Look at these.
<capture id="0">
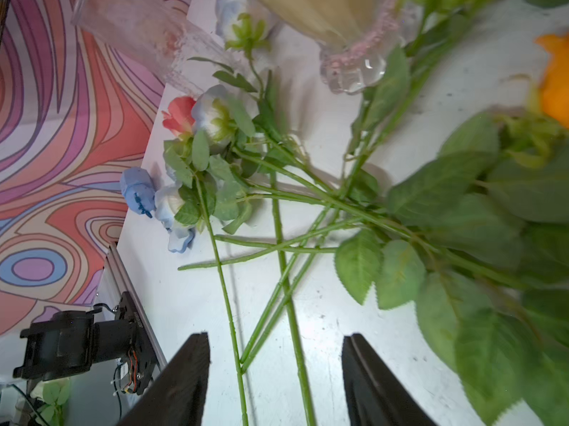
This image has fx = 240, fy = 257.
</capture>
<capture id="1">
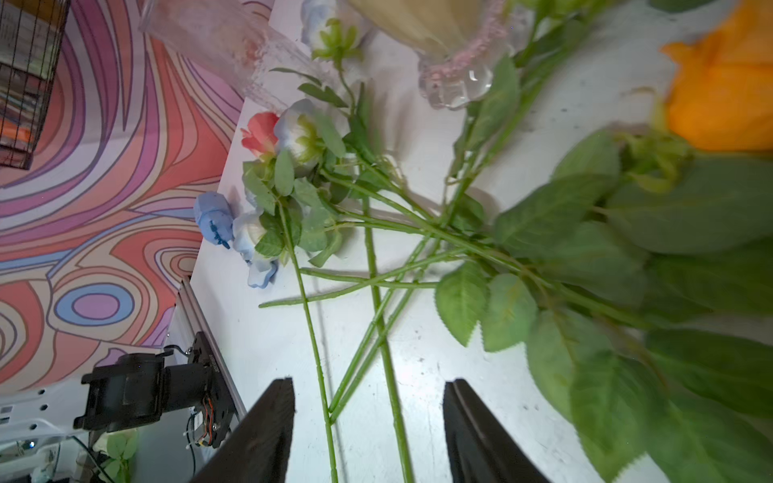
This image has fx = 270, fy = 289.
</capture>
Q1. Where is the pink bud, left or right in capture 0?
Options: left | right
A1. left

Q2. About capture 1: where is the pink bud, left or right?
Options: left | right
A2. left

